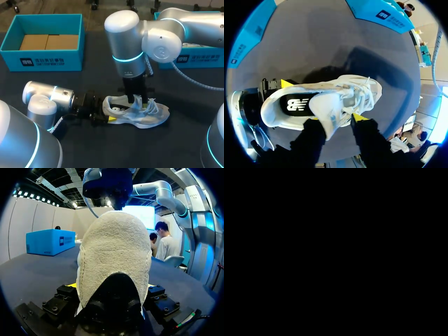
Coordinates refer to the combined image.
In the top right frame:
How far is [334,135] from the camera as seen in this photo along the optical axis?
0.711 ft

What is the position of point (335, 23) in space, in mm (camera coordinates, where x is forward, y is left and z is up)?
(185, 18, 215)

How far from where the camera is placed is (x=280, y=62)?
6.19 inches

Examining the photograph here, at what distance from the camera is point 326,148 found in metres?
0.215

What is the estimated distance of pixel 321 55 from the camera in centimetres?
18.7

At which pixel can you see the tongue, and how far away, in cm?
(327, 109), 10.3 cm

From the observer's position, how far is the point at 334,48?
19.4cm

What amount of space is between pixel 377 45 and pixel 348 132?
348 mm

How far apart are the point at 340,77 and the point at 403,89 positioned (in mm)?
353

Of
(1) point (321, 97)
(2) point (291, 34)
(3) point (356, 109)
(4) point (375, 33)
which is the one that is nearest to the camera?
(1) point (321, 97)

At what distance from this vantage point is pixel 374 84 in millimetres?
170

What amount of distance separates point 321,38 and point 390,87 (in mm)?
318

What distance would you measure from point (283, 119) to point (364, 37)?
34.0 cm

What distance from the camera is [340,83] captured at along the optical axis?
0.415 ft

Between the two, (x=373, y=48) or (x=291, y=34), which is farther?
(x=373, y=48)

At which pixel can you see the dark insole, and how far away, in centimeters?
(296,104), 14.4 centimeters

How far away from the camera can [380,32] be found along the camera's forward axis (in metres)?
0.230

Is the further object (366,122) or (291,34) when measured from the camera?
(291,34)

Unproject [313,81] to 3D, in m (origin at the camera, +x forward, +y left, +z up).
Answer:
(0.189, 0.073, 0.012)
